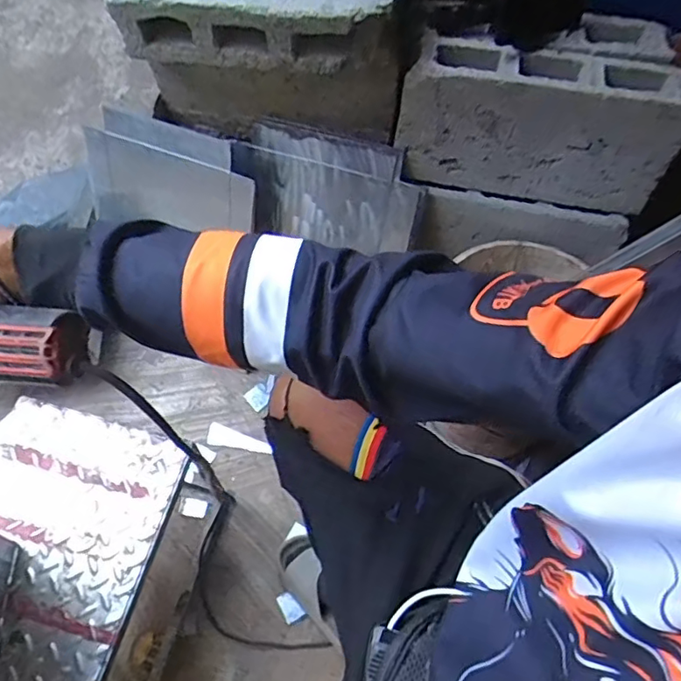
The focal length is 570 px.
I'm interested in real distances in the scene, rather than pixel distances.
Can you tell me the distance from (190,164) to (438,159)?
42.8 centimetres

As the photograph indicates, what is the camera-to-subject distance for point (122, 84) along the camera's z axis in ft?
5.840

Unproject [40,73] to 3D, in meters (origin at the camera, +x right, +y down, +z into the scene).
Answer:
(-0.977, -0.869, 1.841)

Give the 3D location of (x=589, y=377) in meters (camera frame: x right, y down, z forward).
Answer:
(0.111, 0.017, 0.261)

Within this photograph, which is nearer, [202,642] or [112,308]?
[112,308]

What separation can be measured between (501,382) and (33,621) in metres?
0.743

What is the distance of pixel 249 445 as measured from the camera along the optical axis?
46.30 inches

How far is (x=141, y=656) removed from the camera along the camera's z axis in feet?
3.172

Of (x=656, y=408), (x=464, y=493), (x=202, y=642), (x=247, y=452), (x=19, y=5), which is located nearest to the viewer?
(x=656, y=408)

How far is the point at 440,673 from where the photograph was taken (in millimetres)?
369

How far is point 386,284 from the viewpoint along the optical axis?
0.356 metres

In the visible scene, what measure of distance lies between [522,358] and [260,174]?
86.0 centimetres

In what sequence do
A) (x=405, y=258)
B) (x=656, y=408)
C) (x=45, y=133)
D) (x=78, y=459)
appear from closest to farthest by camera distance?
(x=656, y=408), (x=405, y=258), (x=78, y=459), (x=45, y=133)

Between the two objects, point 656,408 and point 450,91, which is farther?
point 450,91

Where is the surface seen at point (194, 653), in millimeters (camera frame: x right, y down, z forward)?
(-256, 550, 973)

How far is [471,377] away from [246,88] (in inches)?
32.67

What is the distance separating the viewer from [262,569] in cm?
105.0

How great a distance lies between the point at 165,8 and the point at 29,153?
106.0 cm

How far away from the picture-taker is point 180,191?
42.36 inches

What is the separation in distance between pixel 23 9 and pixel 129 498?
1.938m

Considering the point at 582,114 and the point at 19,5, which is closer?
the point at 582,114

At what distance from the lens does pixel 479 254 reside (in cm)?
103.4

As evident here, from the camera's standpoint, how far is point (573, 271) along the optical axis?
1.029 meters
